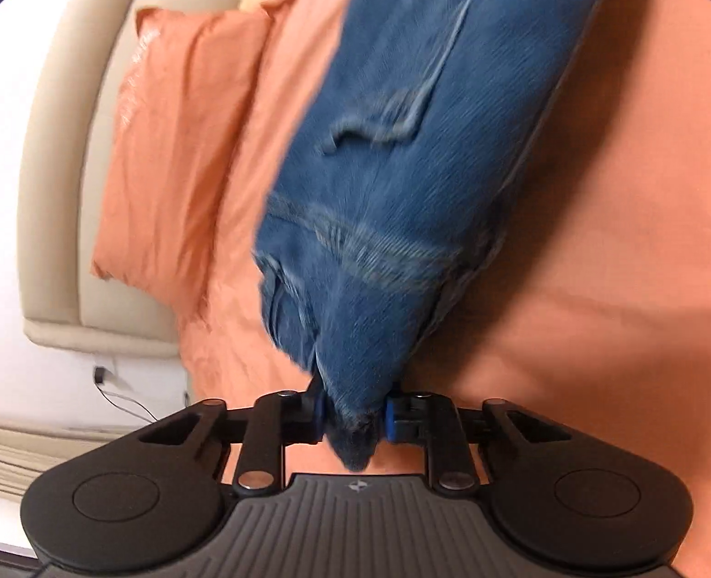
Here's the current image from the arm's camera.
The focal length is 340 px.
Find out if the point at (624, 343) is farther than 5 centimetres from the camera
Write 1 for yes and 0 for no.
1
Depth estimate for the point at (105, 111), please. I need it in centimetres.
65.4 centimetres, roughly.
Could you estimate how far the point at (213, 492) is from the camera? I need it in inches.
2.1 inches or so.
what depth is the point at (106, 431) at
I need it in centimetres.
The camera is 96.7 centimetres from the point at (106, 431).
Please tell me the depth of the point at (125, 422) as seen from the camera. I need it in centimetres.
Around 106.2 centimetres.
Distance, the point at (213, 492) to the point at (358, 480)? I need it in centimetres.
~2.9 centimetres
